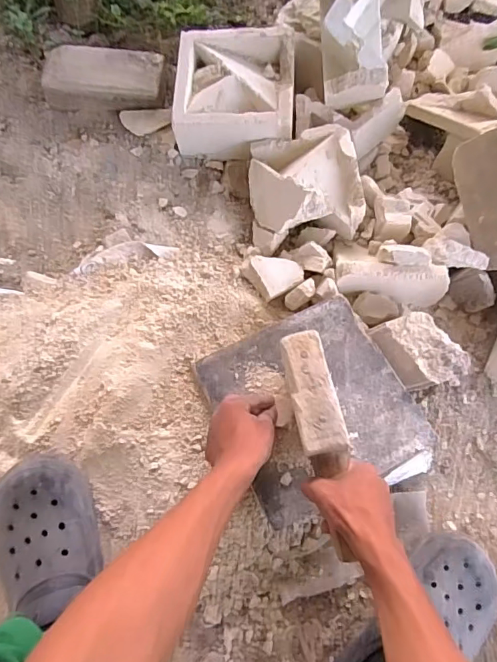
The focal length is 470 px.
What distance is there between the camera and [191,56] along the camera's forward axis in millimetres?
813

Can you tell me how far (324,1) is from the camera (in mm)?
766

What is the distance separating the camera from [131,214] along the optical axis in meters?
0.790

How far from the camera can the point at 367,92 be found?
2.443 feet

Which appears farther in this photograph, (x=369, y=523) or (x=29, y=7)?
(x=29, y=7)

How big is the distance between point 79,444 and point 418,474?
0.458m

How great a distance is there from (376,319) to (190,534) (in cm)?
45.5

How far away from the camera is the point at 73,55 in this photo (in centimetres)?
83.9

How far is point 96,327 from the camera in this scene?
650 millimetres

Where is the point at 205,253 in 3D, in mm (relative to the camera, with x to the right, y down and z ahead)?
(-69, -124, 763)

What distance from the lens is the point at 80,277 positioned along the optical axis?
71.8 cm

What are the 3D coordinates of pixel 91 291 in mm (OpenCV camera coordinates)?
(-230, -58, 694)

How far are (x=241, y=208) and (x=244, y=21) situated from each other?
45.7 centimetres

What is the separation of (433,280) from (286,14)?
557mm

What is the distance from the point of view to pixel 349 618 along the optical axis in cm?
59.9

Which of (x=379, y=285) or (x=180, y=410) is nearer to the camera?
(x=180, y=410)

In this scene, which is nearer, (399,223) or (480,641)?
(480,641)

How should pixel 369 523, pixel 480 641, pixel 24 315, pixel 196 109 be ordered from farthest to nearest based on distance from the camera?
pixel 196 109
pixel 24 315
pixel 480 641
pixel 369 523

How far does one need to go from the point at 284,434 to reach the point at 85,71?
719mm

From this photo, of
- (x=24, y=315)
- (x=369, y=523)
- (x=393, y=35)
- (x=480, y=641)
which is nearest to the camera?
(x=369, y=523)

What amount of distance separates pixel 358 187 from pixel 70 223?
0.471 meters

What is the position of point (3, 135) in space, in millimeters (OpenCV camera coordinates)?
(-440, -353, 852)

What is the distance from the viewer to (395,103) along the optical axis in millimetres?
801
